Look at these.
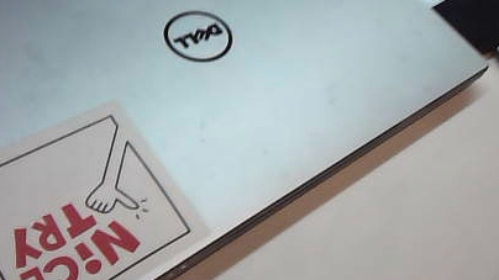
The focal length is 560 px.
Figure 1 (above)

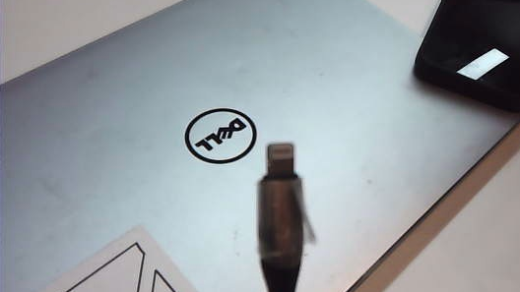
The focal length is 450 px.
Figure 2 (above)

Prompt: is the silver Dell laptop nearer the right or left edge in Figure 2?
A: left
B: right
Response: A

